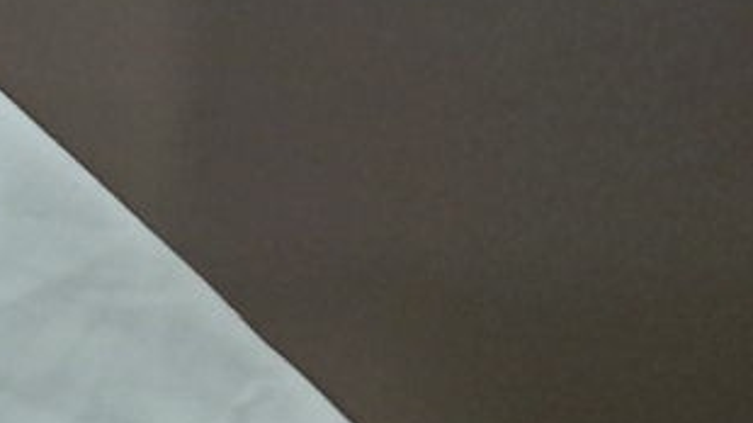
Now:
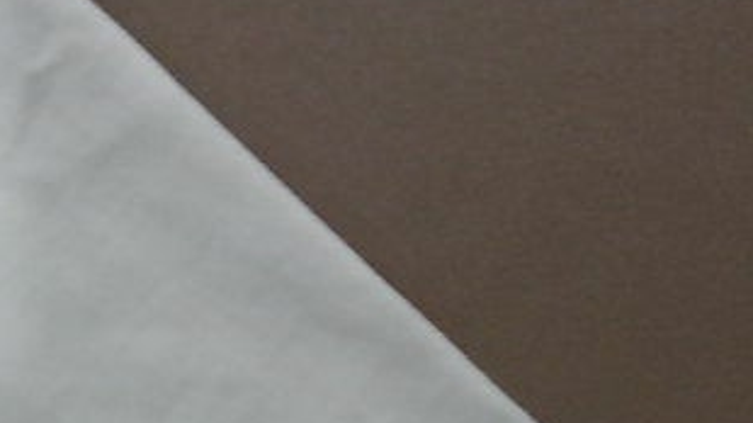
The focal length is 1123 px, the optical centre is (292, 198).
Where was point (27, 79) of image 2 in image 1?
[235, 408]
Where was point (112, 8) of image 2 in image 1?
[294, 358]
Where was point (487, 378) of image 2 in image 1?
out of view
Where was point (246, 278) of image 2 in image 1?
out of view
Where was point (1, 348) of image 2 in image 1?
out of view
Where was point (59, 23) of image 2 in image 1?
[257, 369]
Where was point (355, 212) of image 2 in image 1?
out of view
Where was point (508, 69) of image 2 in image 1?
[577, 403]
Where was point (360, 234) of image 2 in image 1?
out of view
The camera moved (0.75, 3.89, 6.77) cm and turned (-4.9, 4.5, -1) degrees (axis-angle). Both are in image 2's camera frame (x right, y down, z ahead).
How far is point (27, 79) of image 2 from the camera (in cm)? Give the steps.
In image 1: (235, 408)
Lens distortion: small
Without the rotation = (235, 408) rotated by (4.9, -4.5, 1) degrees = (144, 309)
Shift in y = 309 - 79 = 230 px
Pixels from centre = 309 - 198 = 111 px
Depth = (focal length × move down - pixels from centre × move ahead) / shift = (1123 × 3.89 - 111 × 6.77) / 230 = (4368.47 - 751.47) / 230 = 3617 / 230 = 15.7 cm
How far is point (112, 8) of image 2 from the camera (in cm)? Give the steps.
In image 1: (294, 358)
Lens distortion: small
Without the rotation = (294, 358) rotated by (4.9, -4.5, 1) degrees = (204, 260)
Shift in y = 260 - 8 = 252 px
Pixels from centre = 260 - 198 = 62 px
Depth = (focal length × move down - pixels from centre × move ahead) / shift = (1123 × 3.89 - 62 × 6.77) / 252 = (4368.47 - 419.74) / 252 = 3948.73 / 252 = 15.7 cm
